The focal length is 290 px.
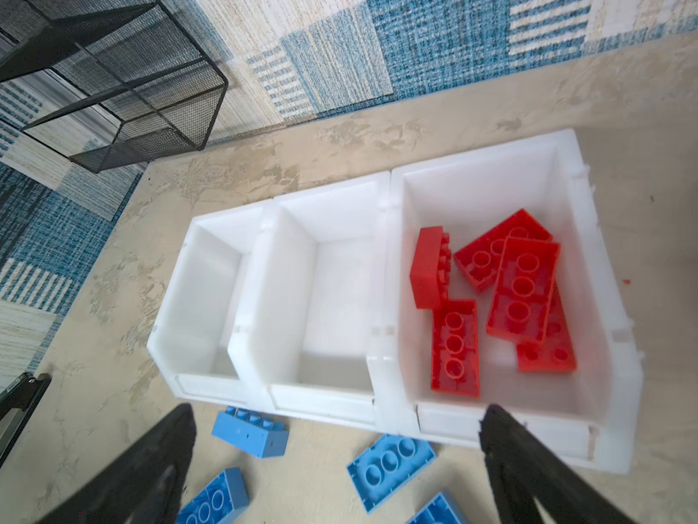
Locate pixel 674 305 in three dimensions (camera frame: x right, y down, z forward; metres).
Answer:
(0.211, 0.027, 0.199)

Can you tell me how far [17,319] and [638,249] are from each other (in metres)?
0.90

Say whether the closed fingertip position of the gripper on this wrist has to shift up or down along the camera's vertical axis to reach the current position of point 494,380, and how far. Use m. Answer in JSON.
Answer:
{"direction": "down", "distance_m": 0.031}

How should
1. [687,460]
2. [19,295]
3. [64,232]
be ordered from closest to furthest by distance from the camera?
[687,460] → [19,295] → [64,232]

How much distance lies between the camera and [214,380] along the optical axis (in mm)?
276

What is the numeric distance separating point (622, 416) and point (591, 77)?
0.29 metres

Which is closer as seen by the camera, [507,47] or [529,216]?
[529,216]

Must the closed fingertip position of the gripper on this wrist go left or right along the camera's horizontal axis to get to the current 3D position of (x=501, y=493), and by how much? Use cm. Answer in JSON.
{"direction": "right", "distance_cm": 4.8}

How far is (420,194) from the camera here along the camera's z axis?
0.25 m

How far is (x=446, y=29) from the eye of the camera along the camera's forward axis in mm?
335

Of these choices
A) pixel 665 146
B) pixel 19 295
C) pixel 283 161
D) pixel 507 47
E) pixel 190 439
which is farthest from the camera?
pixel 19 295

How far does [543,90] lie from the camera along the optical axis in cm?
30.4

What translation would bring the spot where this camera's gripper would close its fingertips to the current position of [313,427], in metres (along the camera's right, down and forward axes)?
(-0.028, 0.089, 0.170)

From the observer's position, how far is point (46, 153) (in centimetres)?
56.4

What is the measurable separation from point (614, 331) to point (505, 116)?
0.793 feet

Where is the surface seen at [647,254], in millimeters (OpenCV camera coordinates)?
(211, -5, 216)

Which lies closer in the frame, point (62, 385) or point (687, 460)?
point (687, 460)

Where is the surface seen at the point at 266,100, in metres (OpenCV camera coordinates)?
(-0.135, -0.248, 0.476)

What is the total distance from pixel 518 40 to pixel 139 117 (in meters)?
0.63

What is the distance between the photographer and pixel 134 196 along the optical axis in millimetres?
633

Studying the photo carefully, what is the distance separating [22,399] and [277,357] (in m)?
0.51

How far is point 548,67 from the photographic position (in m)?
0.31

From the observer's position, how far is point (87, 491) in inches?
2.39

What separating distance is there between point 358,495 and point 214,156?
546 mm

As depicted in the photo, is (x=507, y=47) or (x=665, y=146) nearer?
(x=665, y=146)

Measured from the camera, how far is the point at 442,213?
26.5 centimetres

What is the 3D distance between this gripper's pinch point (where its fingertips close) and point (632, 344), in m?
0.14
